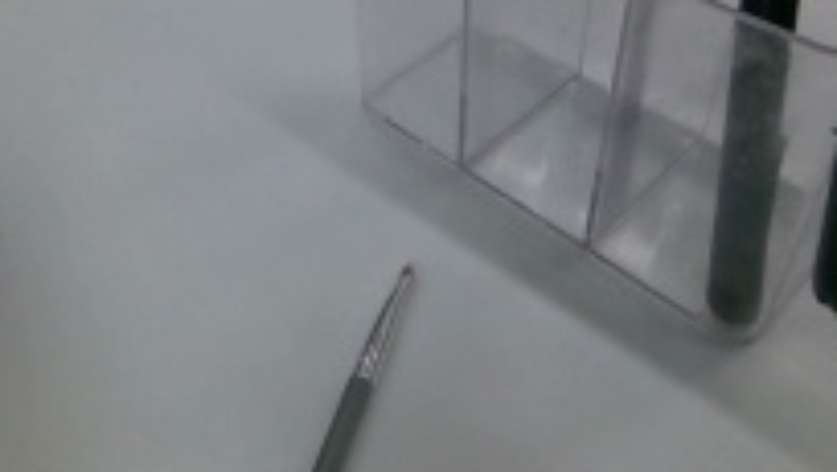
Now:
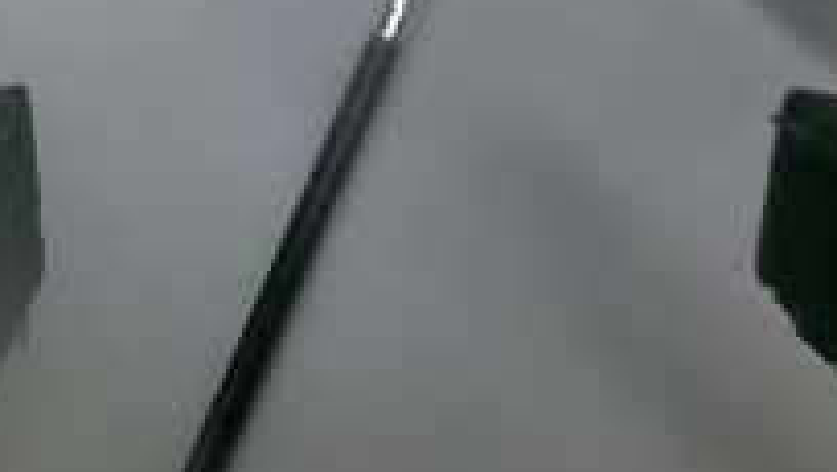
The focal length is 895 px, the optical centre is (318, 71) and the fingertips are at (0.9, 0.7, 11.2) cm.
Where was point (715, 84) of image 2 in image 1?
[610, 405]
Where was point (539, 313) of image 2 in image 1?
out of view
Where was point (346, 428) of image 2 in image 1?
out of view
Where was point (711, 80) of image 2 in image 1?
[606, 402]
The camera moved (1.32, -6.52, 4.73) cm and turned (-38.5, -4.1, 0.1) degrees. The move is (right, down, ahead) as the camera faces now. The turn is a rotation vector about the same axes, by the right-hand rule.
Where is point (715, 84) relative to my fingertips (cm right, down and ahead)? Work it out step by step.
Same point in image 1: (610, 405)
Lens distortion: small
Without the rotation = (610, 405) rotated by (38.5, 4.1, -0.1) degrees = (680, -221)
Parallax in y = -221 - 84 = -305 px
Pixels from centre = -221 - 71 = -292 px
Depth = (focal length × move down - pixels from centre × move ahead) / parallax = (895 × (-6.52) - (-292) × 4.73) / (-305) = (-5835.4 - (-1381.16)) / (-305) = -4454.24 / (-305) = 14.6 cm
Right of the camera = (x - centre x) × depth / focal length = (715 - 318) × 14.6 / 895 = 6.5 cm
Down from the camera = (y - centre y) × depth / focal length = (84 - 71) × 14.6 / 895 = 0.2 cm
Offset = (right, down, depth) - fingertips = (6.5, 0.2, 14.6) - (0.9, 0.7, 11.2) = (5.6, -0.5, 3.4) cm
Between the fingers? no
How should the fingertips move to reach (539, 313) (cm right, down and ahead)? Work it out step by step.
Same point in image 1: out of view, so can't triangulate
Depth ≈ 14.3 cm
Right of the camera = (x - centre x) × depth / focal length = (539 - 318) × 14.3 / 895 = 3.5 cm
Down from the camera = (y - centre y) × depth / focal length = (313 - 71) × 14.3 / 895 = 3.9 cm
Offset = (right, down, depth) - fingertips = (3.5, 3.9, 14.3) - (0.9, 0.7, 11.2) = (2.6, 3.2, 3.1) cm
Between the fingers? no
